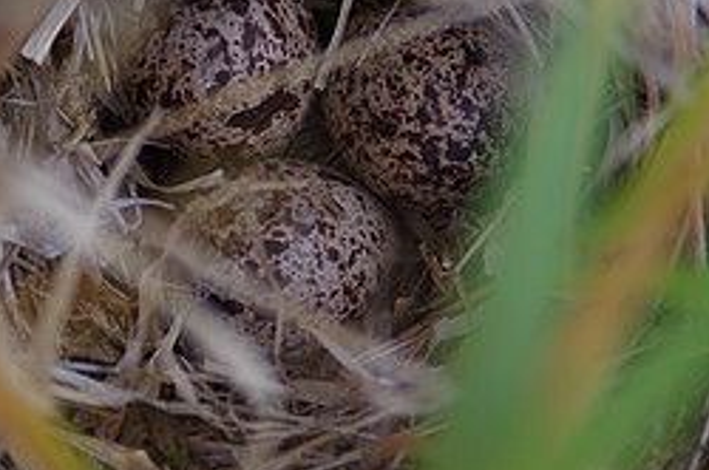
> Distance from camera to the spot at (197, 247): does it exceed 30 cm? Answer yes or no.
no
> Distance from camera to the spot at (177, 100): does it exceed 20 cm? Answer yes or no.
no
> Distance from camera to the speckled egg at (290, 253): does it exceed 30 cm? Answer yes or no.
no
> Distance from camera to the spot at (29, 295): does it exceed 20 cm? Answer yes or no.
no
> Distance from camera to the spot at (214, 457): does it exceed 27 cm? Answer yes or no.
no
